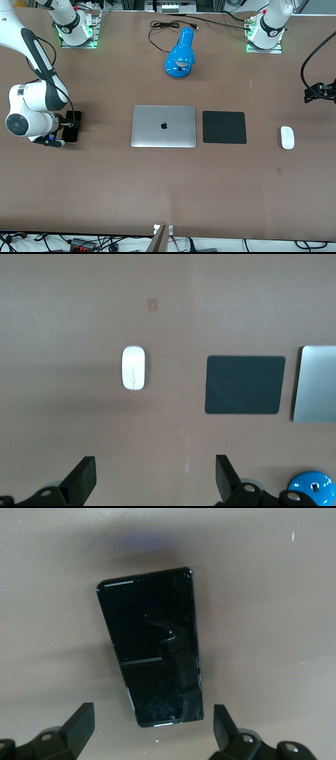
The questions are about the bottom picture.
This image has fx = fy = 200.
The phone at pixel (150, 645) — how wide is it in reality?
6.9cm

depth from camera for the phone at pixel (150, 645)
16.7cm

